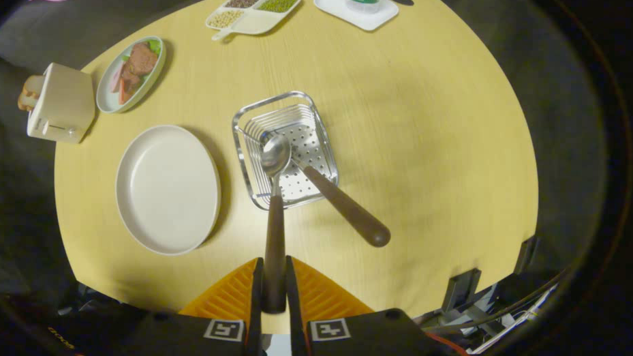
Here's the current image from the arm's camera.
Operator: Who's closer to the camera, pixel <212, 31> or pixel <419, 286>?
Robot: pixel <419, 286>
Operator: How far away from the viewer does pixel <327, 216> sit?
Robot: 27.6 cm
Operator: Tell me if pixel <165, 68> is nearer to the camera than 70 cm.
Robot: yes
